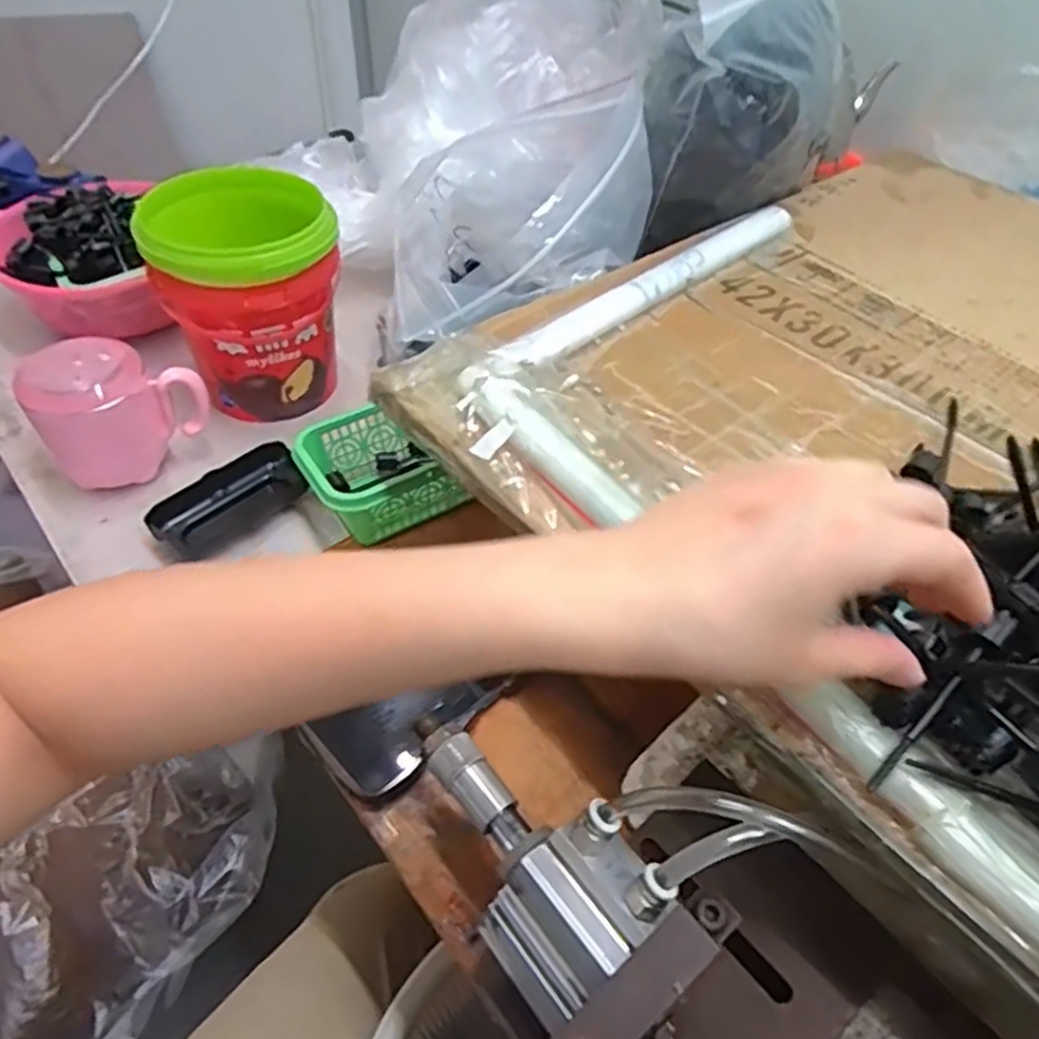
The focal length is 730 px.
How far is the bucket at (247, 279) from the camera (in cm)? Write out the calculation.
Endpoints: (234, 166), (236, 420)
Physical size ≈ 19.7 cm
Size in pixels = sqrt((236 - 234)^2 + (420 - 166)^2) = 254 px
Depth = focal length * physical size / size in pixels = 730 * 19.7 / 254 = 56.6 cm
